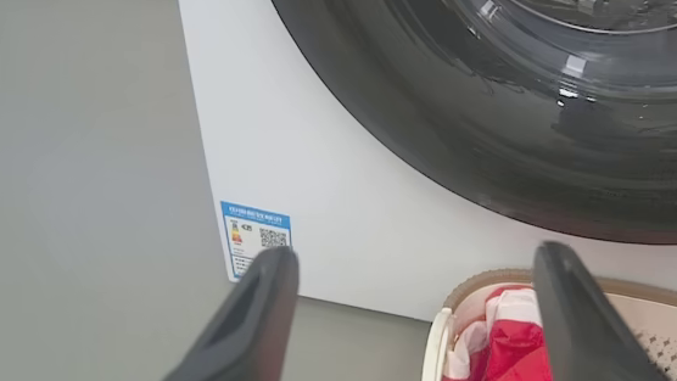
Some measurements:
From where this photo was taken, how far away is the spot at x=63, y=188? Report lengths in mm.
779 millimeters

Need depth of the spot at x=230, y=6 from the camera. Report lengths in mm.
432 millimeters

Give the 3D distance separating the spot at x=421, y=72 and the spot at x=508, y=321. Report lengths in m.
0.223 meters

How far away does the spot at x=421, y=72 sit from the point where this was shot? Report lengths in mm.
386 millimeters

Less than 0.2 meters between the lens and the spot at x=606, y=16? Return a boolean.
false

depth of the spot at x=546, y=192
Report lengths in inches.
16.2 inches

